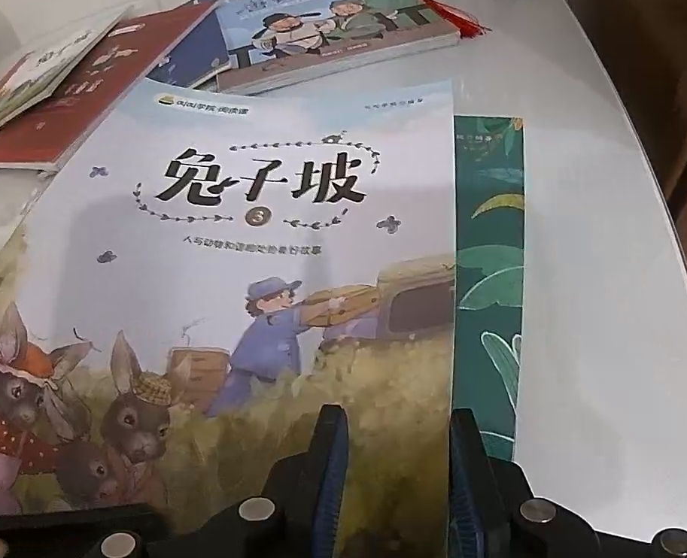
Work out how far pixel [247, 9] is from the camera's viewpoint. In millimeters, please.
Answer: approximately 362 millimeters
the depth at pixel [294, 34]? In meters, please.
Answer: approximately 0.311 meters
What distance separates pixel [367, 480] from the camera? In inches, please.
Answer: approximately 4.3 inches
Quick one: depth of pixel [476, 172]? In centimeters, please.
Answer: approximately 18.0 centimeters
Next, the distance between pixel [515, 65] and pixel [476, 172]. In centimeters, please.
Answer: approximately 14.1 centimeters
